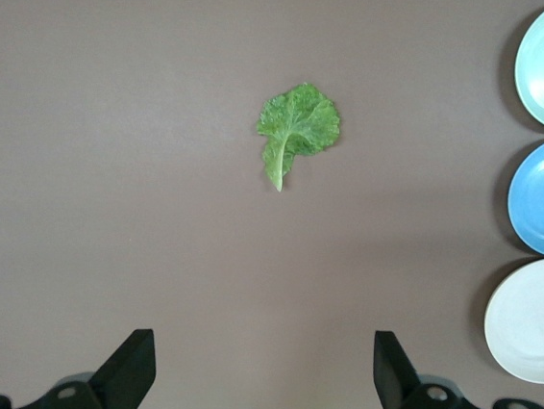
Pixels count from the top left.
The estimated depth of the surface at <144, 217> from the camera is 64.9 centimeters.
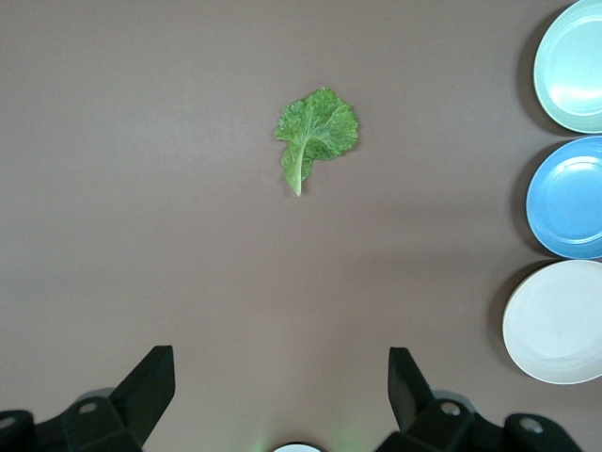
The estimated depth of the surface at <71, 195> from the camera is 63.2 centimeters.
